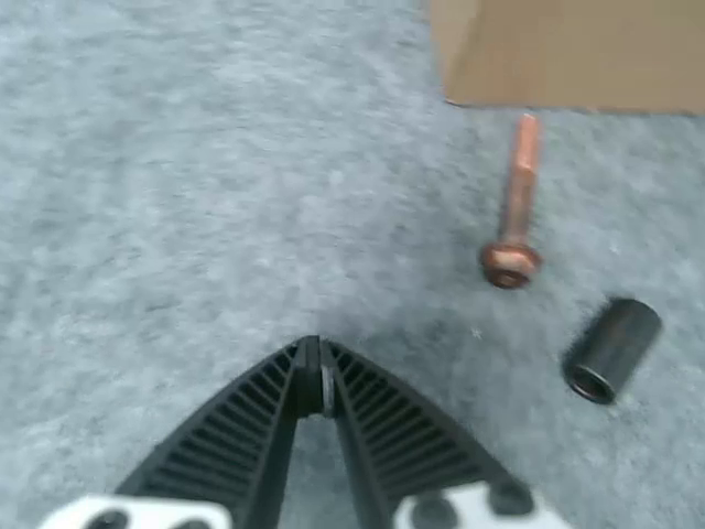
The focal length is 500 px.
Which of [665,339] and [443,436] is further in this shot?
[665,339]

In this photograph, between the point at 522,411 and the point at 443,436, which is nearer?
the point at 443,436

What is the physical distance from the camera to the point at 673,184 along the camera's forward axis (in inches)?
8.26

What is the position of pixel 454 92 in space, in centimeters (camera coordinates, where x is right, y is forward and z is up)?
(4.2, 20.0, 6.9)

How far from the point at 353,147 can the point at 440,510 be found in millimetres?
145

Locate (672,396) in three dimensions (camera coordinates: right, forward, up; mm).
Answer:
(114, 176, -47)

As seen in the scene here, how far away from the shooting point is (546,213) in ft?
0.639

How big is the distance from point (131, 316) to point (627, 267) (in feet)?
0.589

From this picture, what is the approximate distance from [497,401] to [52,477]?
136 mm

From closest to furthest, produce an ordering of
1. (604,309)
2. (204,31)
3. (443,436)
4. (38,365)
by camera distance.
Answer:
(443,436) < (38,365) < (604,309) < (204,31)

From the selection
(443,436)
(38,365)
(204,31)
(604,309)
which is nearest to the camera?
(443,436)

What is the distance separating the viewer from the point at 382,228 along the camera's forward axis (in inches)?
7.17

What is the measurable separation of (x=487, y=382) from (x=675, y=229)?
106mm

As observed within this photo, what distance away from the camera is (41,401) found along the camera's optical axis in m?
0.146

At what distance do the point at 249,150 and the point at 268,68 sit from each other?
39mm

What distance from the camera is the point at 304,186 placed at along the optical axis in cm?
18.3

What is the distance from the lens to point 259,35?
20.5 centimetres

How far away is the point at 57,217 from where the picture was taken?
166 mm

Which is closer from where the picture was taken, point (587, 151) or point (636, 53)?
point (636, 53)

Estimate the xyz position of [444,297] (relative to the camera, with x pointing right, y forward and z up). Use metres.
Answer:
(0.033, 0.176, -0.012)

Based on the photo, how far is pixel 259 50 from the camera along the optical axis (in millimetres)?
203

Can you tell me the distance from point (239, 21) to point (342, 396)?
16.9cm

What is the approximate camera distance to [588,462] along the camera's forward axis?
16.4 centimetres
